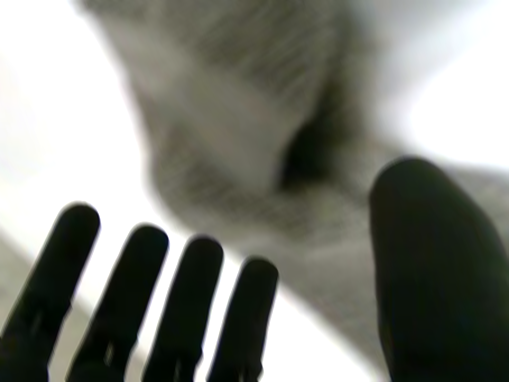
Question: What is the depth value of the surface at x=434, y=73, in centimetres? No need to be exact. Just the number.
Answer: 23

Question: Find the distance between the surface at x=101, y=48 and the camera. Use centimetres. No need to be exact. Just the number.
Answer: 28

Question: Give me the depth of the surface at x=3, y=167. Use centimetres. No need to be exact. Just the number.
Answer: 47

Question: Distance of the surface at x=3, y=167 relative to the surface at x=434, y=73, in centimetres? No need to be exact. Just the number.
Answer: 44

